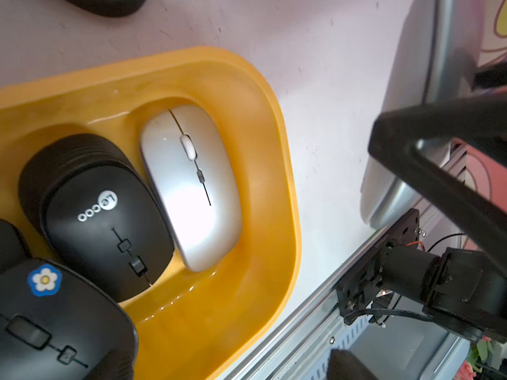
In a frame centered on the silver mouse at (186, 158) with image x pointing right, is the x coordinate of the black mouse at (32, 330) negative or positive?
negative
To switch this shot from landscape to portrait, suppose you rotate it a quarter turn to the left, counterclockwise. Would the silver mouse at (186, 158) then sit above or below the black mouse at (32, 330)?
above
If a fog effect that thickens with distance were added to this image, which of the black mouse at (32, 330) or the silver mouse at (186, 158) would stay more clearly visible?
the black mouse
